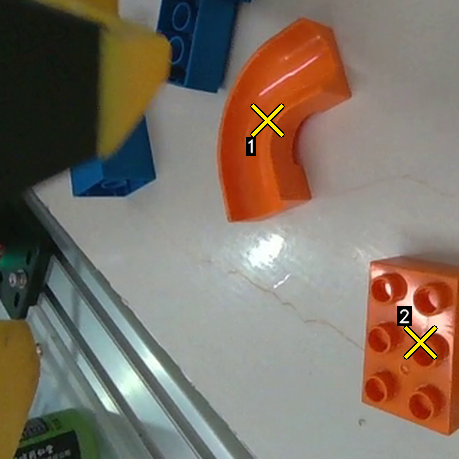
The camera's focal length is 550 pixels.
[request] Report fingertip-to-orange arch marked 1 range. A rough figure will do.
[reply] roughly 0.14 m
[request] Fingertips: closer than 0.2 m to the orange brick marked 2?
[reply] yep
